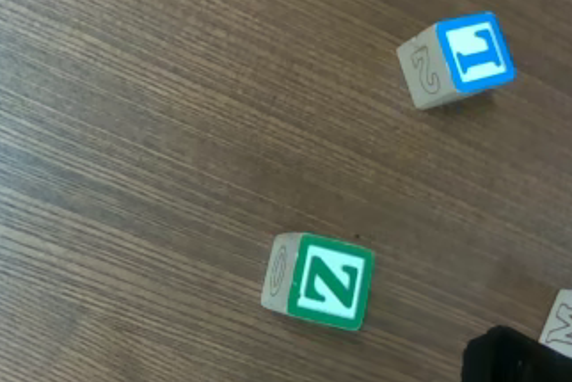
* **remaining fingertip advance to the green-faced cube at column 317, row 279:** 9.6cm
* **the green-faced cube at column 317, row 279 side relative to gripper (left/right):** Right
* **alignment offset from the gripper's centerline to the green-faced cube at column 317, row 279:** 4.2cm right; 6.0cm down
